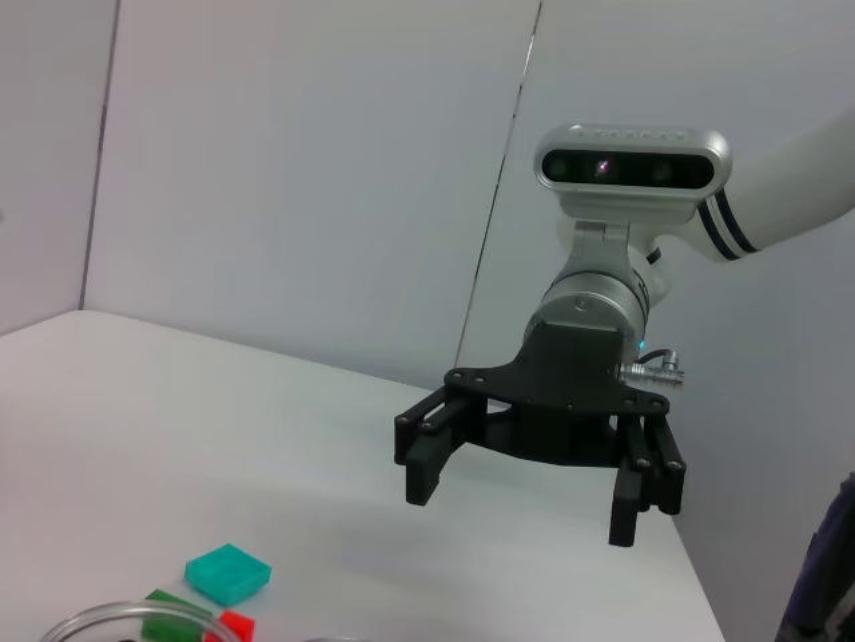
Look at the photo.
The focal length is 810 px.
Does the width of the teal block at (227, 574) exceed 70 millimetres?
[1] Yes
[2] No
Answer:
[2] No
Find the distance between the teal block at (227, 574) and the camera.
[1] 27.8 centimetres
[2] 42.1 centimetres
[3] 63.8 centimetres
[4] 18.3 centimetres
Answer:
[2] 42.1 centimetres
